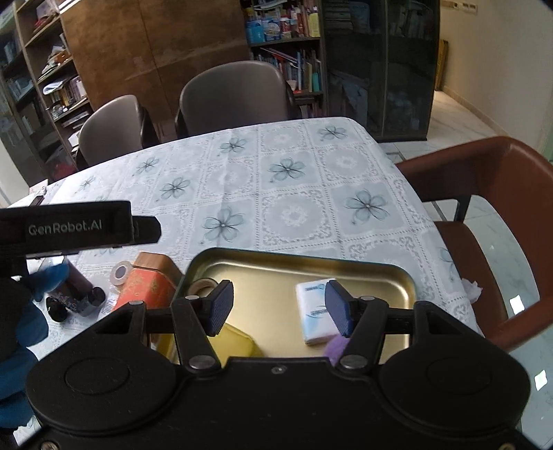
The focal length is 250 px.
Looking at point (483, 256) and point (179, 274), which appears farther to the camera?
point (483, 256)

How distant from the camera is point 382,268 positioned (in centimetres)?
31.4

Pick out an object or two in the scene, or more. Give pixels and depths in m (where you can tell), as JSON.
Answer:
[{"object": "white tissue pack", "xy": [311, 305], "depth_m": 0.292}, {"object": "brown chair", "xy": [501, 208]}, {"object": "gold metal tray", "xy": [397, 277], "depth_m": 0.309}, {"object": "yellow sponge", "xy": [238, 341], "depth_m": 0.232}, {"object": "tape roll", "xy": [202, 284], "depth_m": 0.356}]

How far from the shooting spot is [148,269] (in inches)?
12.47

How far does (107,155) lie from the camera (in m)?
1.149

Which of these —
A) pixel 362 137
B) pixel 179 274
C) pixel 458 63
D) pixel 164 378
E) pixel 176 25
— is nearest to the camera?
pixel 164 378

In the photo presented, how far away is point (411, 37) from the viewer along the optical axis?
1242mm

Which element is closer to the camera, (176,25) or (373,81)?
(176,25)

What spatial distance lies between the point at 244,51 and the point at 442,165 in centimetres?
128.8

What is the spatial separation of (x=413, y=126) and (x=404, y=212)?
1770 millimetres

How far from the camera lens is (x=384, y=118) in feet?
5.659

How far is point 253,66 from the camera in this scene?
3.315 feet

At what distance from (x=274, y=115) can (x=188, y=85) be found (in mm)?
427

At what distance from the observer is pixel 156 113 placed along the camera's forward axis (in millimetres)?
1490

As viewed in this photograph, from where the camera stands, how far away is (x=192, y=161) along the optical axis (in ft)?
1.948

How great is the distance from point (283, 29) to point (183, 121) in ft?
2.880

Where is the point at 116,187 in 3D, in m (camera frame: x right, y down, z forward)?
(-0.426, -0.103, 0.582)

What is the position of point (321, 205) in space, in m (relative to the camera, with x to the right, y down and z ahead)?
(0.073, -0.037, 0.437)
